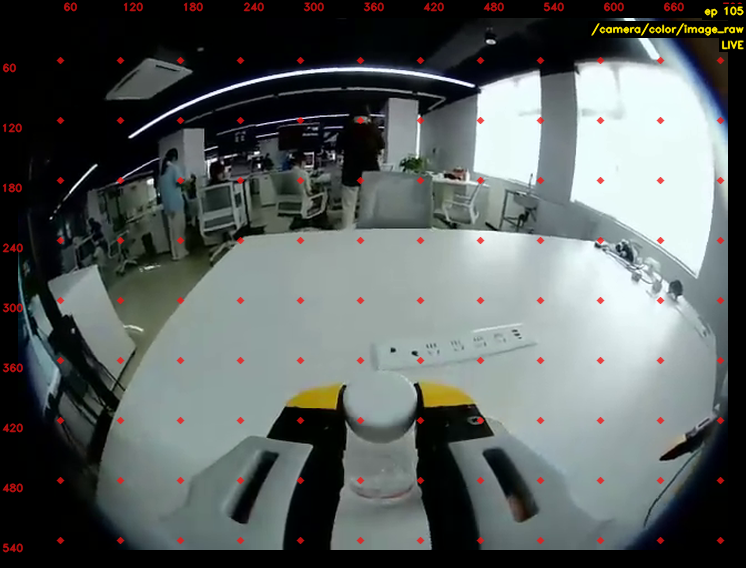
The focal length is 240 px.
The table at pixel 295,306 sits 0.431 m from the camera.
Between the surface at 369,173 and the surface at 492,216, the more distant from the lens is the surface at 492,216.
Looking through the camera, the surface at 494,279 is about 0.543 m away.
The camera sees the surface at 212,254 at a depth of 2.292 m.
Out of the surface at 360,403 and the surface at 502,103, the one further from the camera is the surface at 502,103.
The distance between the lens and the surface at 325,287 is 0.492 m.
